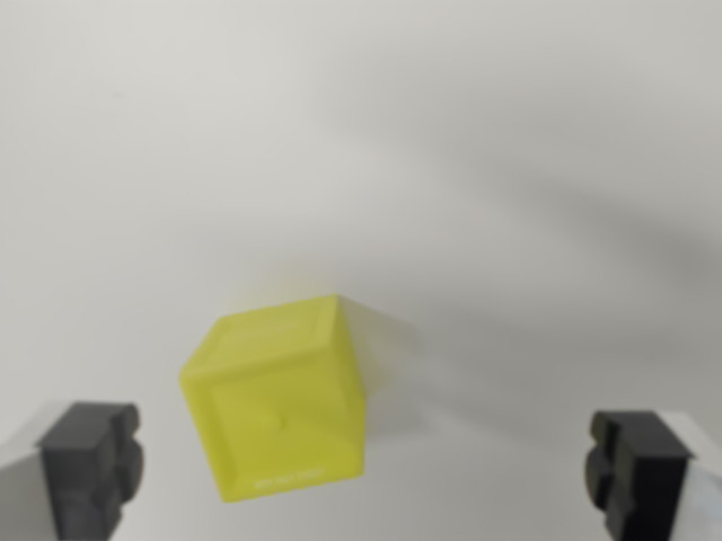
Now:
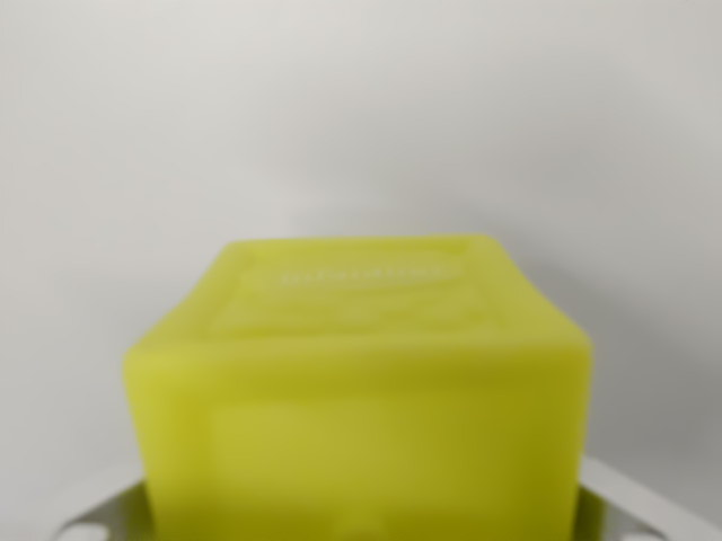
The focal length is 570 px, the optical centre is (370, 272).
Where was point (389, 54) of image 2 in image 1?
[271, 213]
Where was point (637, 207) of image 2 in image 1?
[463, 278]
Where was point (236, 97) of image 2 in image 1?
[178, 258]
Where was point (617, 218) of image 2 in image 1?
[452, 287]
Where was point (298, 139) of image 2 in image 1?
[224, 276]
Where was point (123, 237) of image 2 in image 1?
[124, 359]
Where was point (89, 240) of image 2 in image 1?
[103, 365]
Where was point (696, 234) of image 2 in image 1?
[510, 288]
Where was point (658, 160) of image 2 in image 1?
[468, 245]
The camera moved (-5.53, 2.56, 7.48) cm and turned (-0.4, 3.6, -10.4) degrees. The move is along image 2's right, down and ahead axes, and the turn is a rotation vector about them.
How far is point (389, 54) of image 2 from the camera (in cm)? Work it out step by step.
Match in image 1: (271, 213)
Lens distortion: small
Corrected for the turn = (271, 213) rotated by (0.4, -3.6, 10.4) degrees = (247, 188)
Shift in x = 247 - 389 = -142 px
Pixels from centre = 247 - 370 = -123 px
Depth = (focal length · move right - pixels from centre · move ahead) / shift = (570 · (-5.53) - (-123) · 7.48) / (-142) = (-3152.1 - (-920.04)) / (-142) = -2232.06 / (-142) = 15.7 cm
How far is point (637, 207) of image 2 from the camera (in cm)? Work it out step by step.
Match in image 1: (463, 278)
Lens distortion: small
Corrected for the turn = (463, 278) rotated by (0.4, -3.6, 10.4) degrees = (425, 287)
Shift in x = 425 - 637 = -212 px
Pixels from centre = 425 - 370 = 55 px
Depth = (focal length · move right - pixels from centre · move ahead) / shift = (570 · (-5.53) - 55 · 7.48) / (-212) = (-3152.1 - 411.4) / (-212) = -3563.5 / (-212) = 16.8 cm
